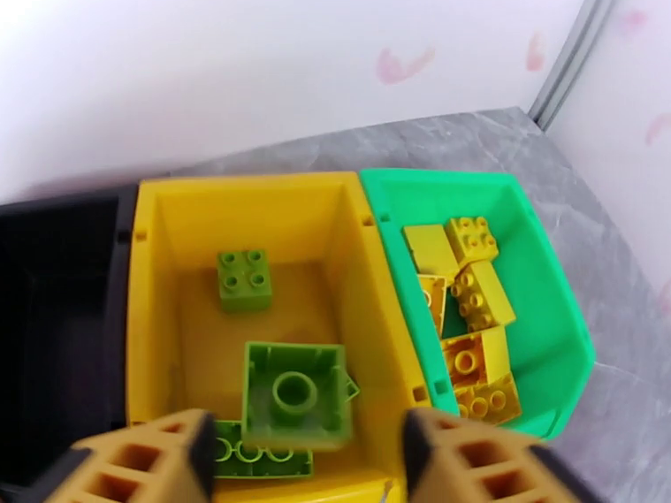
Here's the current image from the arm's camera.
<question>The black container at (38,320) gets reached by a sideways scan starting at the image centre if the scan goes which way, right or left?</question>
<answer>left</answer>
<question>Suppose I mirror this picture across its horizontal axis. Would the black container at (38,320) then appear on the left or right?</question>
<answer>left</answer>
